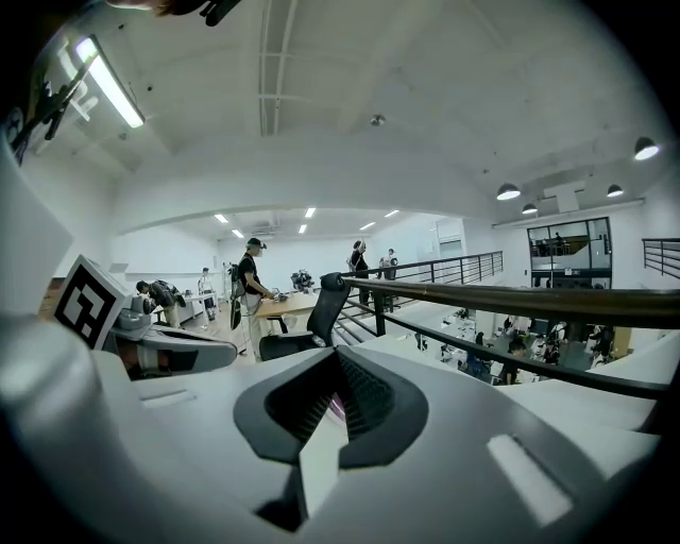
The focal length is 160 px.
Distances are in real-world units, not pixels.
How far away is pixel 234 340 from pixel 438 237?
625.7 centimetres

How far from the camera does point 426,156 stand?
285.9 centimetres

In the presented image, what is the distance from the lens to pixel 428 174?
2.996m

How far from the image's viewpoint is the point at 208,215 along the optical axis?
1.952 metres

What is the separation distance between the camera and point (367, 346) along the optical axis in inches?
26.34

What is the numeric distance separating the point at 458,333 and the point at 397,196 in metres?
4.285

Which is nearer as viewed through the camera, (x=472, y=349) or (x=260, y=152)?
(x=472, y=349)

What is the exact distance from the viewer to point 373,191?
2.725 m

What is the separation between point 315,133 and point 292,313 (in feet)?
9.197

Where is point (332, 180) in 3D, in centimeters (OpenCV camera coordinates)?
(-13.1, -149.1, 243.9)

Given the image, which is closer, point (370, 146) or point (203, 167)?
point (203, 167)

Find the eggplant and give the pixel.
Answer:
(336, 403)

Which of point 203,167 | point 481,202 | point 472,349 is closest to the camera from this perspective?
point 472,349

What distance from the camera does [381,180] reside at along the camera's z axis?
2724 millimetres

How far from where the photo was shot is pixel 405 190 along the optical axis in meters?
2.934

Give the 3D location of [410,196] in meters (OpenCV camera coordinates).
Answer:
(1.464, -1.543, 2.995)

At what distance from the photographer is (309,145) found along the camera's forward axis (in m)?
2.205

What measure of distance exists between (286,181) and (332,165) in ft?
2.659
